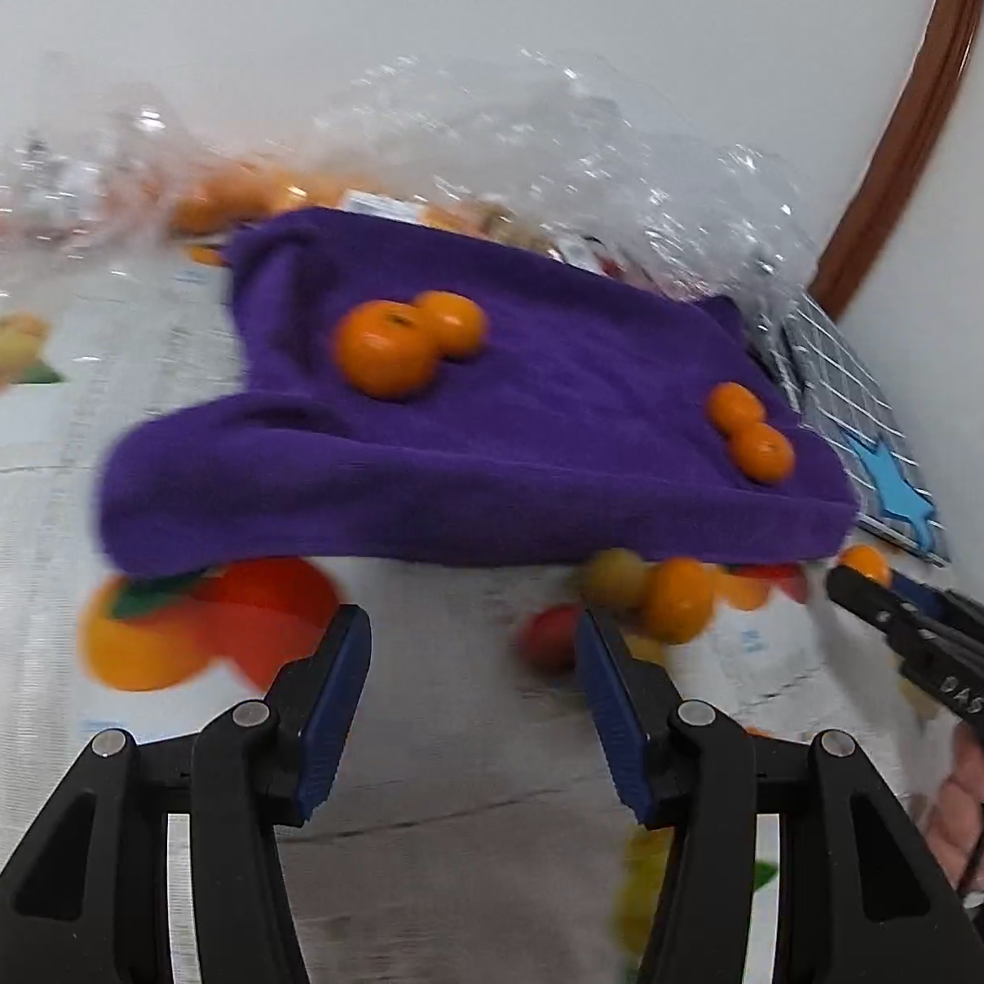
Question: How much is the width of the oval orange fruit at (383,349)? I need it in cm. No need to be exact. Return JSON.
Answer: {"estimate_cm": 4}

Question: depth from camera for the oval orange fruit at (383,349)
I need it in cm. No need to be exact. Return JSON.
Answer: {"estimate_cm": 19}

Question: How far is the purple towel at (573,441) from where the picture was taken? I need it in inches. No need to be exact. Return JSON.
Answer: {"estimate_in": 9}

